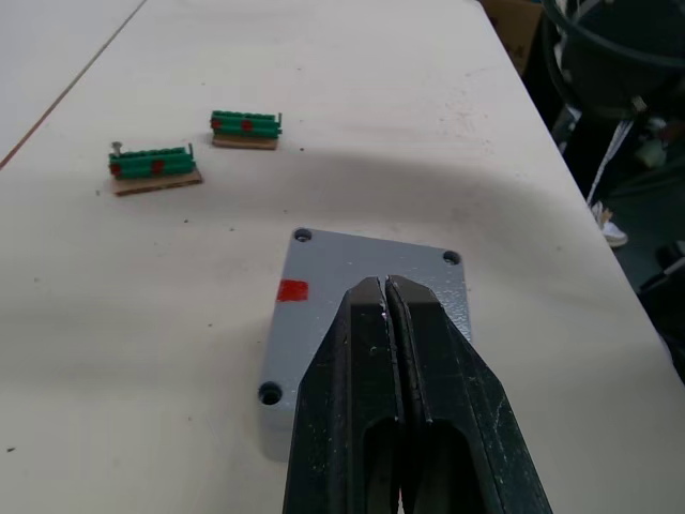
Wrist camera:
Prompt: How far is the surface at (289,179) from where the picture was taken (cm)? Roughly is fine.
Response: That's 27 centimetres.

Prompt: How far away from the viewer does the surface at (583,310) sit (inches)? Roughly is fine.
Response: 9 inches, roughly.

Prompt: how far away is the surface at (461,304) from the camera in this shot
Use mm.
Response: 150 millimetres from the camera.

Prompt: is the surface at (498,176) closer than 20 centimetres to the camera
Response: no

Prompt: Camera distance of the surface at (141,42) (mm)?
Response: About 376 millimetres from the camera.

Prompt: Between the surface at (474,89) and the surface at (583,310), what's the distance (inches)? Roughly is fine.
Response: I get 9 inches.

